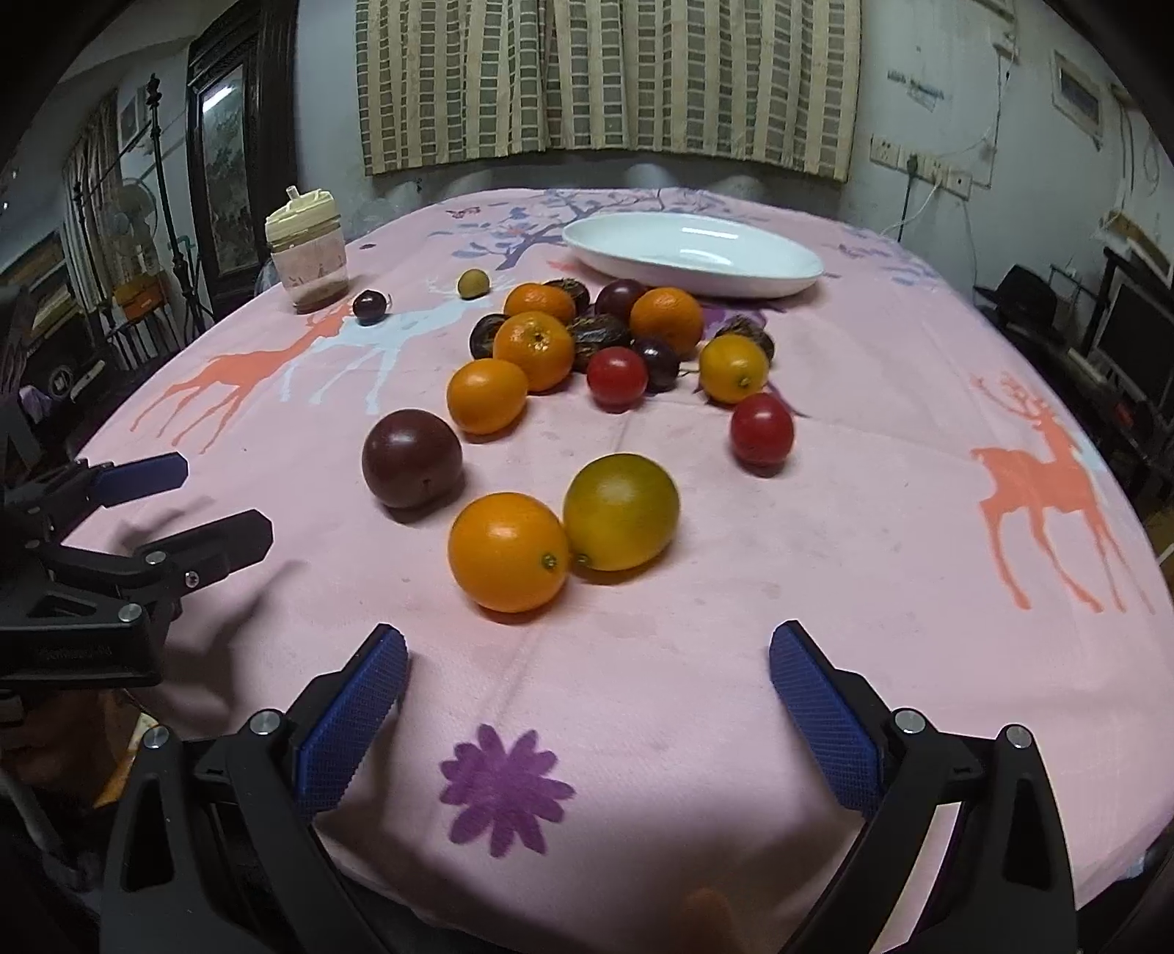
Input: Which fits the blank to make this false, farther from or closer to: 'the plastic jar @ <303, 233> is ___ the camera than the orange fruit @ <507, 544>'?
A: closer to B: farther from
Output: A: closer to
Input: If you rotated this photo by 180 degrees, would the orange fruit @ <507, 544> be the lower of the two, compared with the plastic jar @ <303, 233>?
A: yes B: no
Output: B: no
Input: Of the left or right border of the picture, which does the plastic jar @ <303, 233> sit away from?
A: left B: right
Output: B: right
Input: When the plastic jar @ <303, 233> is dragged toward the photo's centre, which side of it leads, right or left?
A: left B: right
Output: B: right
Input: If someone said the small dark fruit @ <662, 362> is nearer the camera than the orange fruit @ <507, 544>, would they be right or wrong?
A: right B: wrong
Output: B: wrong
